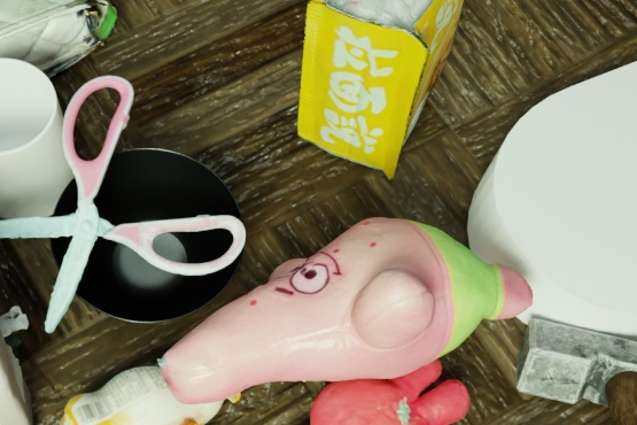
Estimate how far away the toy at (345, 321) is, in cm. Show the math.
Edge pixels: (181, 402), (468, 247)
Physical size ≈ 20.1 cm
Apparent size = √((468 − 181)² + (402 − 247)²) = 326 px
Focal length ≈ 1050 px
Distance = focal length × physical size ÷ apparent size = 1050 × 20.1 ÷ 326 = 64.7 cm
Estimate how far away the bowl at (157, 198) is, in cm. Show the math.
Edge pixels: (53, 256), (240, 257)
Physical size ≈ 12.5 cm
Apparent size = √((240 − 53)² + (257 − 256)²) = 187 px
Distance = focal length × physical size ÷ apparent size = 1050 × 12.5 ÷ 187 = 70.2 cm
